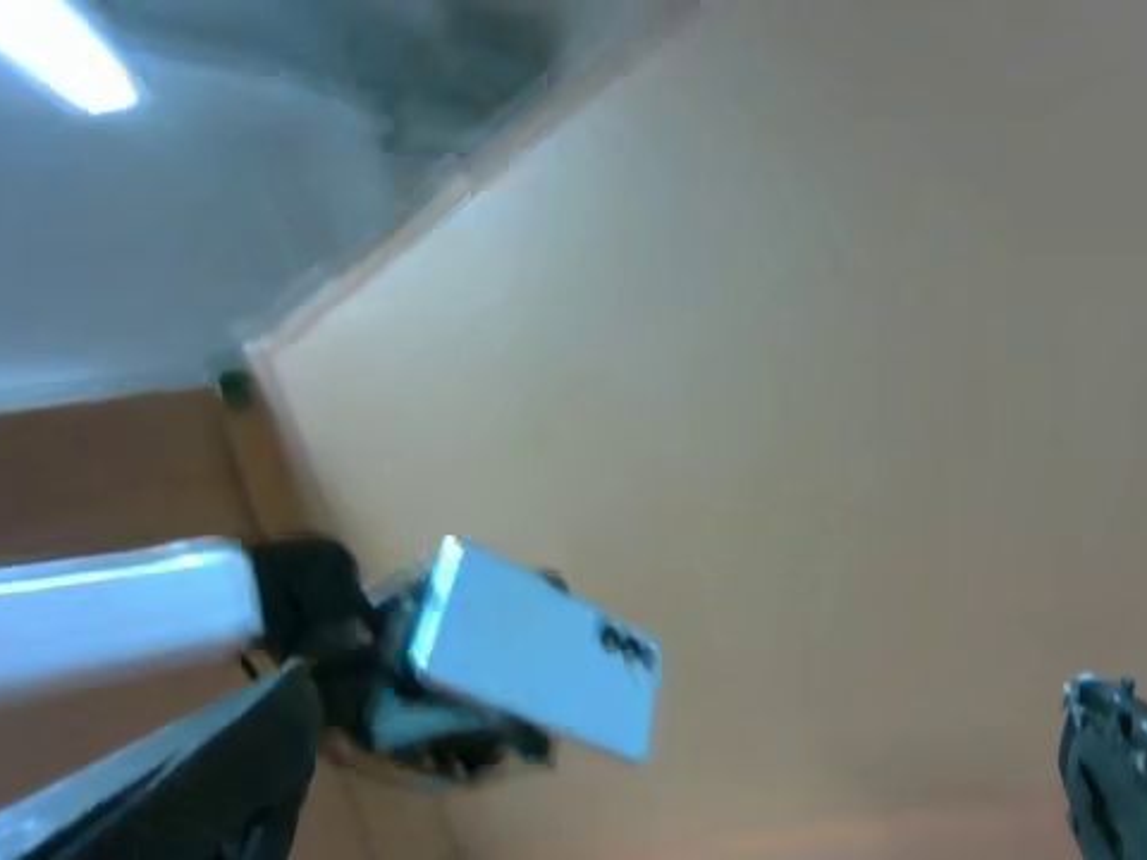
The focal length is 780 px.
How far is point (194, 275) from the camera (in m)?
1.996
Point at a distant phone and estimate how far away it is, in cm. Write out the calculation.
Location: (534, 650)
Opposite edges: (419, 603), (657, 694)
Size in pixels = sqrt((657 - 419)^2 + (694 - 603)^2) = 255 px
Real size: about 14.0 cm
Depth = focal length * real size / size in pixels = 780 * 14.0 / 255 = 42.8 cm
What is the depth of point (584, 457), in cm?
83.6
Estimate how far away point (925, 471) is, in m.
0.645
